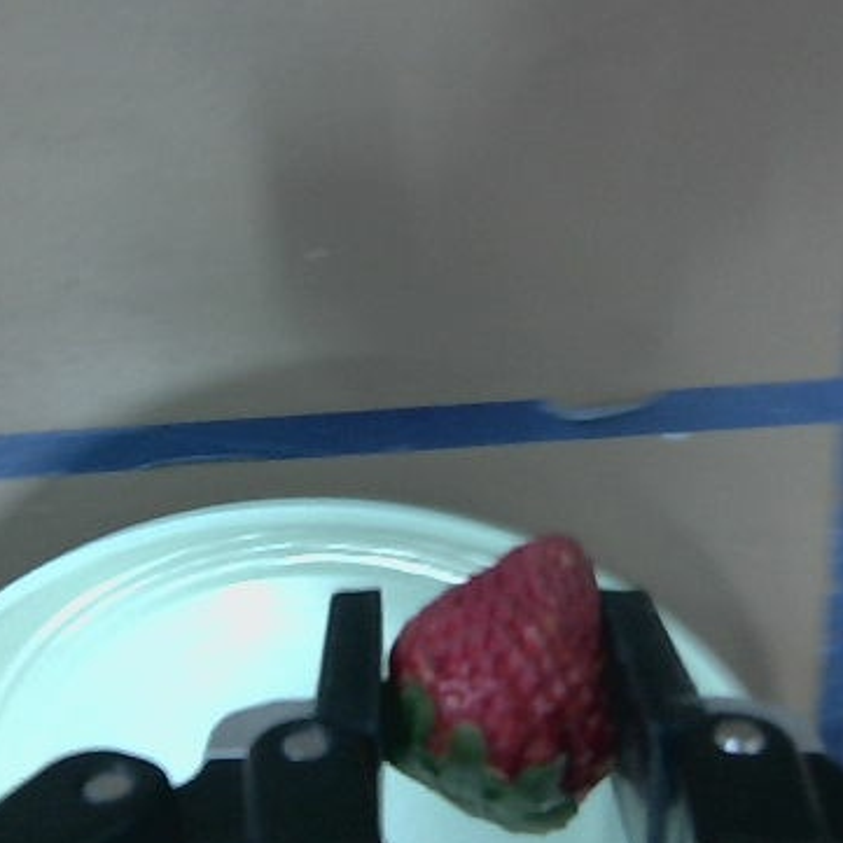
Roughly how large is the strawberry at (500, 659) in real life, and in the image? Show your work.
Actual size ≈ 3.1 cm
Opposite edges: (500, 559), (500, 823)
Size in pixels = 823 - 559 = 264 px
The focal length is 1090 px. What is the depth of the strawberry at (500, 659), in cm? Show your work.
Depth = focal length × actual size / size in pixels = 1090 × 3.1 / 264 = 12.8 cm
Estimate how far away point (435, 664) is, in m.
0.128
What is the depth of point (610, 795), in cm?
25.3
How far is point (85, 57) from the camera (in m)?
0.194
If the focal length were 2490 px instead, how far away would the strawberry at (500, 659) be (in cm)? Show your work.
Depth = focal length × actual size / size in pixels = 2490 × 3.1 / 264 = 29.2 cm
